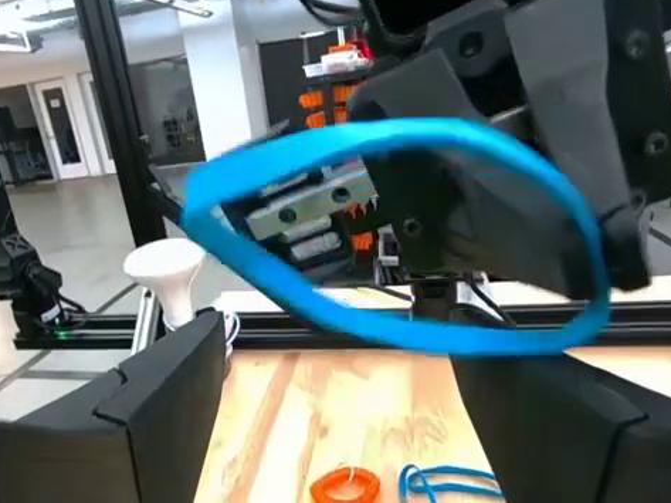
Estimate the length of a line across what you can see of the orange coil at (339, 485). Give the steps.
Actual size ≈ 5.6 cm
Opposite edges: (312, 485), (379, 485)
Size in pixels = 379 - 312 = 67 px
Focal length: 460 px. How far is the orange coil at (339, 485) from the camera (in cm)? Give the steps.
Depth = focal length × actual size / size in pixels = 460 × 5.6 / 67 = 38.4 cm
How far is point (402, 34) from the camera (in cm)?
14.3
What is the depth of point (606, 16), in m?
0.10
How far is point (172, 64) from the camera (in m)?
5.12
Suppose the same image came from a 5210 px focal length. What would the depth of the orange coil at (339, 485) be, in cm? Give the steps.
Depth = focal length × actual size / size in pixels = 5210 × 5.6 / 67 = 435.5 cm
